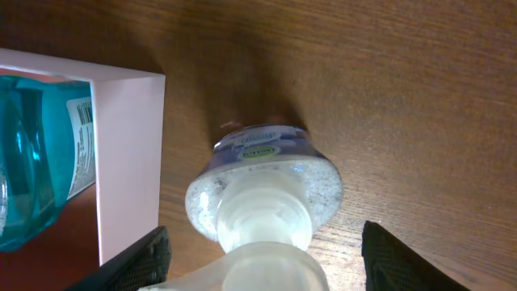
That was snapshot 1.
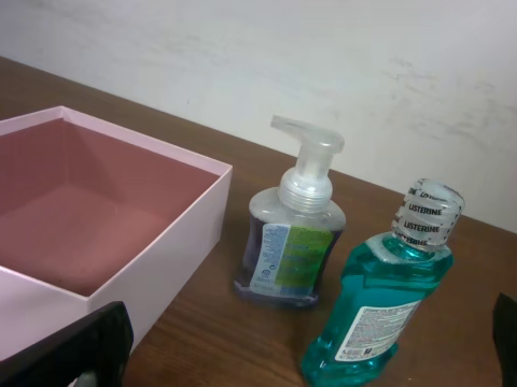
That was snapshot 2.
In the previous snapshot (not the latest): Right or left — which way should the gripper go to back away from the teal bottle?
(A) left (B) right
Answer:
(B) right
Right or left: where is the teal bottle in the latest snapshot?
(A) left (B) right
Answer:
(B) right
